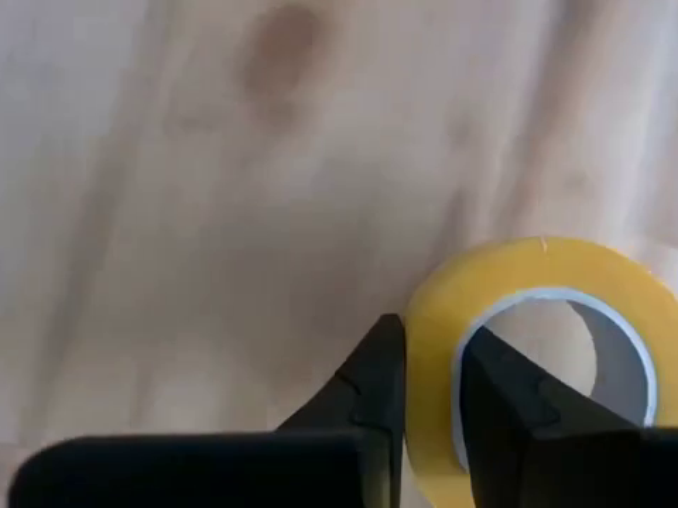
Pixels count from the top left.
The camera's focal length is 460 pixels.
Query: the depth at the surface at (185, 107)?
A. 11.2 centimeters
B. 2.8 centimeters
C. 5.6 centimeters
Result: A.
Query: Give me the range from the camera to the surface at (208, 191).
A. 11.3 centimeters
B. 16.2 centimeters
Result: A.
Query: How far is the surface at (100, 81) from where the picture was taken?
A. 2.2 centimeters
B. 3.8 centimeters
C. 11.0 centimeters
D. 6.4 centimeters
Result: C.
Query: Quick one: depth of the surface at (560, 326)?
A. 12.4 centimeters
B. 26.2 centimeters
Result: A.
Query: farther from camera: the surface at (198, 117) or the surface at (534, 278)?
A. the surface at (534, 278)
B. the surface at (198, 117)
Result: B.
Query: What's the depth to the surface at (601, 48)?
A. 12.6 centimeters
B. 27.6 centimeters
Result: A.
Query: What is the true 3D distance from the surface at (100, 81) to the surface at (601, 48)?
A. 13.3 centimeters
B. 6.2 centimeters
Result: A.
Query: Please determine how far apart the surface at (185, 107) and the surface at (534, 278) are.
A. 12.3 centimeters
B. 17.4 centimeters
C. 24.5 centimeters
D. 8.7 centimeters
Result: D.
